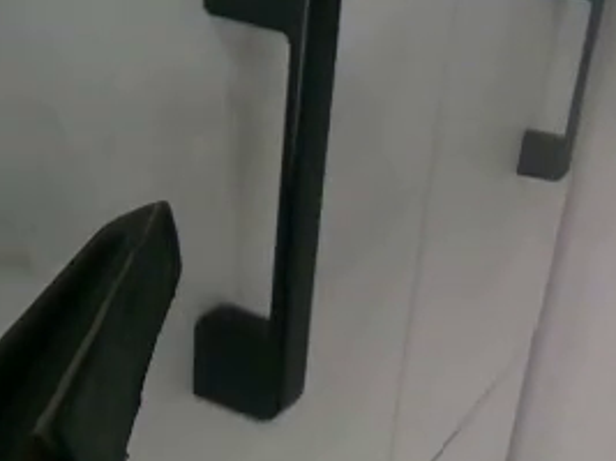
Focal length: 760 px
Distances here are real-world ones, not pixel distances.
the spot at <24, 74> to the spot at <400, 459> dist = 26.1 centimeters
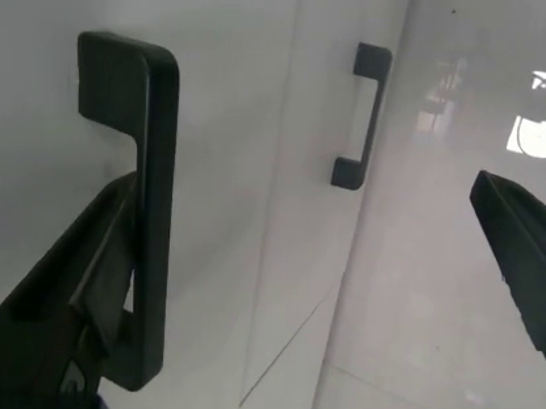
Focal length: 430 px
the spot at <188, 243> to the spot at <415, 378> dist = 52.4 centimeters
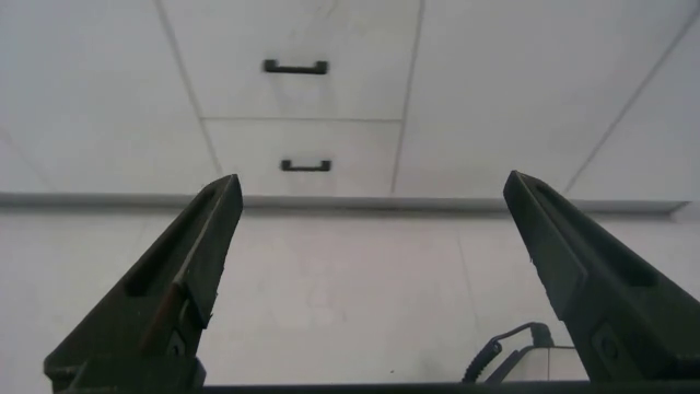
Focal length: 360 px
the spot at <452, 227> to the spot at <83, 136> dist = 84.3 centimeters
